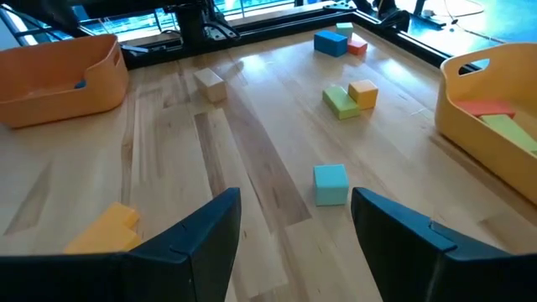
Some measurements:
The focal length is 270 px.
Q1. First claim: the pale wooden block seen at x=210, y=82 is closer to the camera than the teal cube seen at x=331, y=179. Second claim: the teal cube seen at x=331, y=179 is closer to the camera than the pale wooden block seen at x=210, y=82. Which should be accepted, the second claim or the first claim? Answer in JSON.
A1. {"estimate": "the second claim"}

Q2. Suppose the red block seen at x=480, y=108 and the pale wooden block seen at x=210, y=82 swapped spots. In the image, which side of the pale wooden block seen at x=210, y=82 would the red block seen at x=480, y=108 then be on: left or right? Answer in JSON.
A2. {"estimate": "left"}

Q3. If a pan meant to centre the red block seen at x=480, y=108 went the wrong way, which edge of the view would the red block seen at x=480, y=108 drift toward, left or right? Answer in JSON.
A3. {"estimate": "right"}

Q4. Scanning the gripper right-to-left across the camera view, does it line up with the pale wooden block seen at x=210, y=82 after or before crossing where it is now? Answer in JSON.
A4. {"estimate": "after"}

